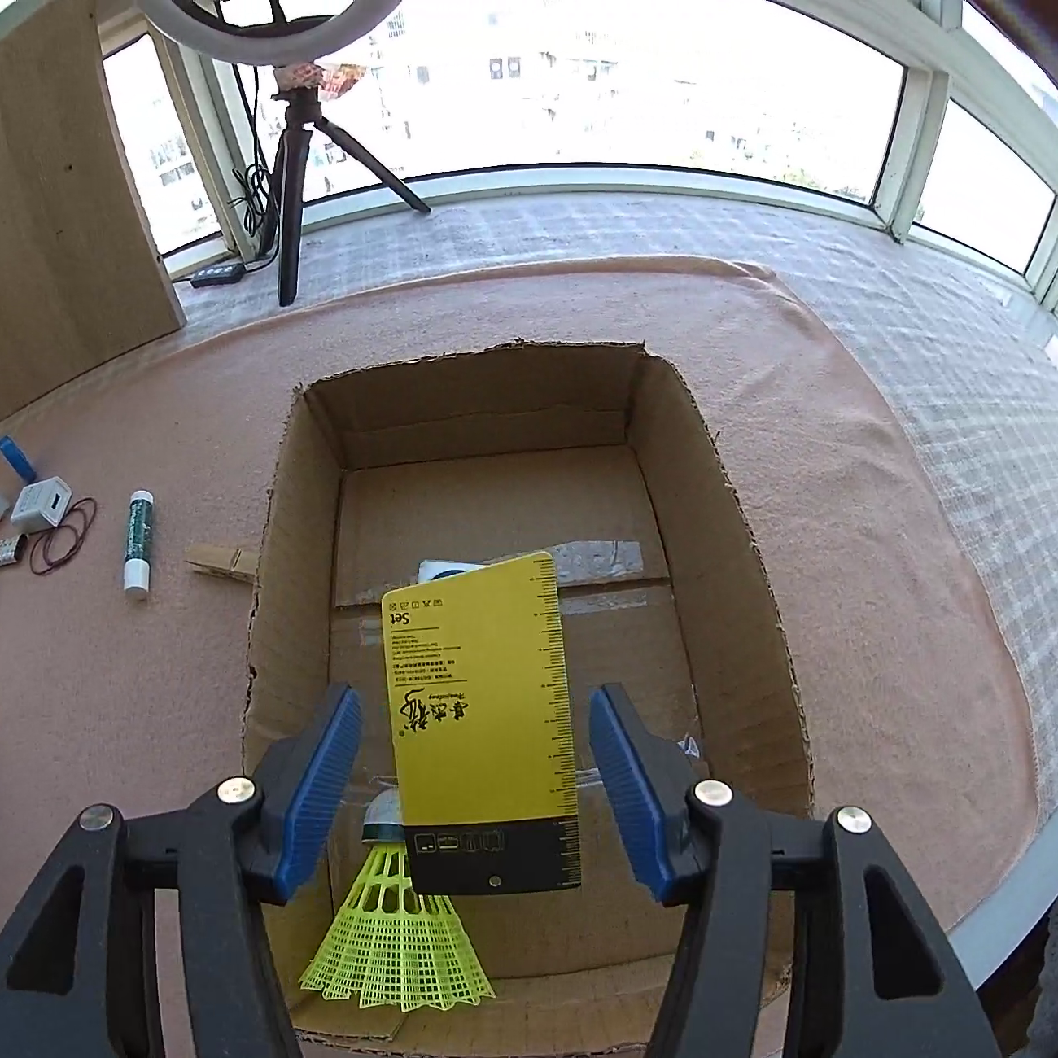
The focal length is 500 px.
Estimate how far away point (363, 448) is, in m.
0.246
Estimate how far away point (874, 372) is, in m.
0.285
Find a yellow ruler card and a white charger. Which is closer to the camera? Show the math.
Yellow ruler card: pixel (472, 644), depth ≈ 12.8 cm
White charger: pixel (43, 504), depth ≈ 26.0 cm
Comparison: 12.8 < 26.0
Answer: yellow ruler card
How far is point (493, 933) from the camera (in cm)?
15.4
